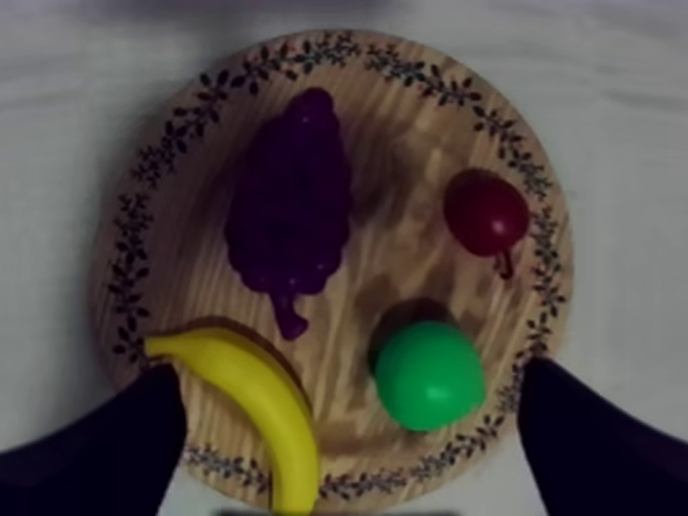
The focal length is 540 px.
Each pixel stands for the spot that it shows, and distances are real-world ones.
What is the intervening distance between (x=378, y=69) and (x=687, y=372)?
380mm

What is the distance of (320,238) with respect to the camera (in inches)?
10.32

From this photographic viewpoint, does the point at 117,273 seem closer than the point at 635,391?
Yes

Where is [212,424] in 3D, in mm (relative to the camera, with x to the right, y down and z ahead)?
(-80, 100, 304)

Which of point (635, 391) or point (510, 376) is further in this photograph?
point (635, 391)

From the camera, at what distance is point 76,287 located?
0.916 ft

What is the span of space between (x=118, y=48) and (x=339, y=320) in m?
0.21

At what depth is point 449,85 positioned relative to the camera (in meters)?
0.30

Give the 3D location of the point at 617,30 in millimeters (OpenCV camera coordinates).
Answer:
(201, -171, 334)

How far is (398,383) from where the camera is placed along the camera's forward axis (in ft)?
0.94

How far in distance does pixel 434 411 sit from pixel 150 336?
163 mm

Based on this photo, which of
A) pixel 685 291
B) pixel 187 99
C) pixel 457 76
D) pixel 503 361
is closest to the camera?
pixel 187 99

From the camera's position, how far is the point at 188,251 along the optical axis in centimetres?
28.7

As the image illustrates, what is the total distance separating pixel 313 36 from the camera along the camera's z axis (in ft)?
0.93

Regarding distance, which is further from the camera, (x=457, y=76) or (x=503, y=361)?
(x=503, y=361)

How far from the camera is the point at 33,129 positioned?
25.9 centimetres

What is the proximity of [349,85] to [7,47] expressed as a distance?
0.671 ft

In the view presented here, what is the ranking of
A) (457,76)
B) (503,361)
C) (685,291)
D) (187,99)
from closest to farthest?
(187,99) < (457,76) < (503,361) < (685,291)

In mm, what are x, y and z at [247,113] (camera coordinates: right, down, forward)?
(-53, -79, 282)

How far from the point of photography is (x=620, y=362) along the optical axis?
0.38 meters

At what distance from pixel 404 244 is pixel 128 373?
0.592ft

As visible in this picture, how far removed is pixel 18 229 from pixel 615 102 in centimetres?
40.5

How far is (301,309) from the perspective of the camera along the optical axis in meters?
0.31
